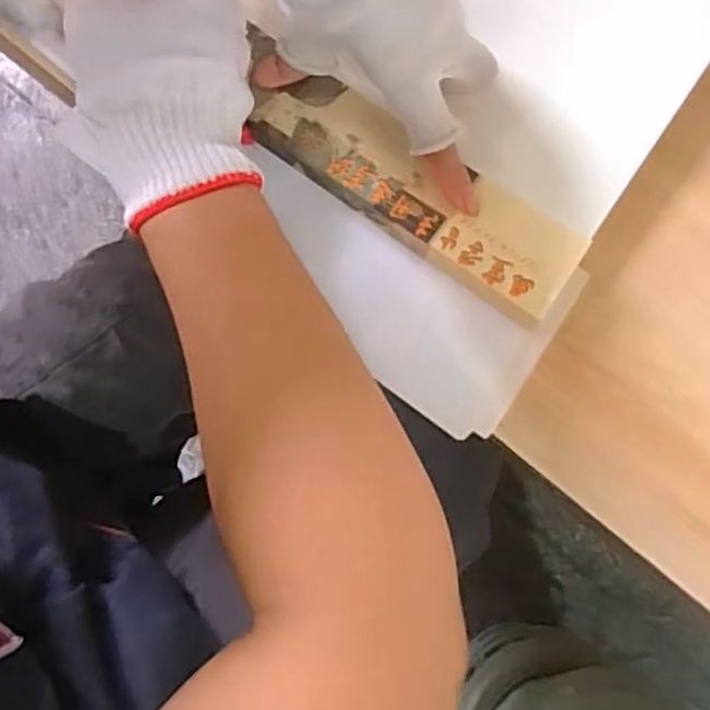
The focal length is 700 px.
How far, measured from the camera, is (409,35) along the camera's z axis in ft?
0.934

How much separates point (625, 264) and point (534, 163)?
0.070 meters

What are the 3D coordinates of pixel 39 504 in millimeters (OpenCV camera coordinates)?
(-176, 79, 426)

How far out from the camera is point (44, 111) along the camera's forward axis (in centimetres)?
124.8

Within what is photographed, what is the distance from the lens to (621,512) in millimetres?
338

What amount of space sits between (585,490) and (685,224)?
0.479 ft

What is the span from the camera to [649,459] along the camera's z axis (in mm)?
340

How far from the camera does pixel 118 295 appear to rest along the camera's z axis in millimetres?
491

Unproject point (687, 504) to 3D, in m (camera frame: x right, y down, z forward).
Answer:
(0.155, 0.066, 0.337)

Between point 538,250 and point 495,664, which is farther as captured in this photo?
point 495,664

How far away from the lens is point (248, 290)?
0.271 meters

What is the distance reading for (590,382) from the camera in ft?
1.139

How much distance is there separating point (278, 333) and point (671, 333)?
204 mm

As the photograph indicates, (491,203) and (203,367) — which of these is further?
(491,203)

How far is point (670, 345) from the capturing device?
1.141 ft

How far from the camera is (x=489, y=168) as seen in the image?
1.128ft

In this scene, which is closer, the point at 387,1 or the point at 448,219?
the point at 387,1

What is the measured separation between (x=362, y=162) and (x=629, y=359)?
164 mm

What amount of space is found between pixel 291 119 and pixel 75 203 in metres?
0.982

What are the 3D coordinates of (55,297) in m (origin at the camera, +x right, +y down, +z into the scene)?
(-0.211, -0.045, 0.506)

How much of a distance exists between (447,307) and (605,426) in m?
0.094

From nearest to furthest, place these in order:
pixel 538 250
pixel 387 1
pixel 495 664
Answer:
pixel 387 1 → pixel 538 250 → pixel 495 664

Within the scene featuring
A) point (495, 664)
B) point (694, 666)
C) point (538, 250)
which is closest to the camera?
point (538, 250)
